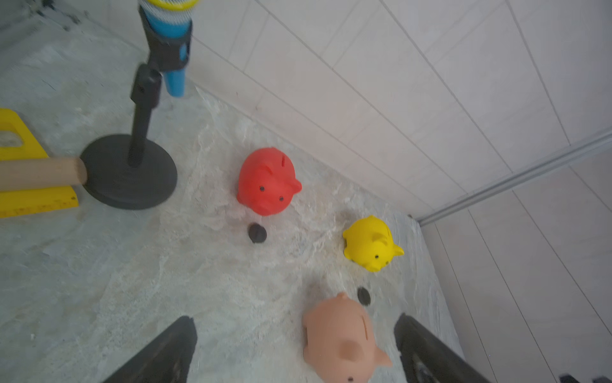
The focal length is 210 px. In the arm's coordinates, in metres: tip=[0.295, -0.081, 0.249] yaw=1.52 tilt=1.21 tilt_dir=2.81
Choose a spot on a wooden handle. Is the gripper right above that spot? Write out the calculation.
Wooden handle: at (62, 170)
Where the gripper would land: (176, 355)
Gap right in the image ≈ -0.170 m
Gap up in the image ≈ 0.146 m
Image right, in the arm's axes = (cos(yaw), sin(yaw)) = (cos(1.52), sin(1.52)) = (0.051, 0.999)
Image up, in the arm's axes = (-sin(yaw), cos(yaw)) = (-0.999, 0.051)
Move = gap right · image right + gap up · image up = -0.170 · (0.051, 0.999) + 0.146 · (-0.999, 0.051) = (-0.155, -0.162) m
Goal = tip + move = (0.295, -0.081) + (-0.155, -0.162) = (0.140, -0.243) m
Distance to move = √((-0.155)² + (-0.162)²) = 0.224 m
Lined up (within 0.02 m)? 0.224 ≥ 0.02, so no
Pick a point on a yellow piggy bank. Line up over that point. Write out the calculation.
Yellow piggy bank: at (370, 249)
Where the gripper would land: (176, 355)
Gap right in the image ≈ 0.315 m
Gap up in the image ≈ 0.182 m
Image right, in the arm's axes = (cos(yaw), sin(yaw)) = (cos(1.52), sin(1.52)) = (0.051, 0.999)
Image up, in the arm's axes = (-sin(yaw), cos(yaw)) = (-0.999, 0.051)
Move = gap right · image right + gap up · image up = 0.315 · (0.051, 0.999) + 0.182 · (-0.999, 0.051) = (-0.166, 0.324) m
Goal = tip + move = (0.295, -0.081) + (-0.166, 0.324) = (0.129, 0.243) m
Distance to move = √((-0.166)² + 0.324²) = 0.364 m
Lined up before the move (within 0.02 m)? 0.364 ≥ 0.02, so no
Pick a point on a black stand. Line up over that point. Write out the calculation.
Black stand: at (130, 166)
Where the gripper would land: (176, 355)
Gap right in the image ≈ -0.125 m
Gap up in the image ≈ 0.193 m
Image right, in the arm's axes = (cos(yaw), sin(yaw)) = (cos(1.52), sin(1.52)) = (0.051, 0.999)
Image up, in the arm's axes = (-sin(yaw), cos(yaw)) = (-0.999, 0.051)
Move = gap right · image right + gap up · image up = -0.125 · (0.051, 0.999) + 0.193 · (-0.999, 0.051) = (-0.199, -0.115) m
Goal = tip + move = (0.295, -0.081) + (-0.199, -0.115) = (0.096, -0.196) m
Distance to move = √((-0.199)² + (-0.115)²) = 0.230 m
Lined up before the move (within 0.02 m)? 0.230 ≥ 0.02, so no
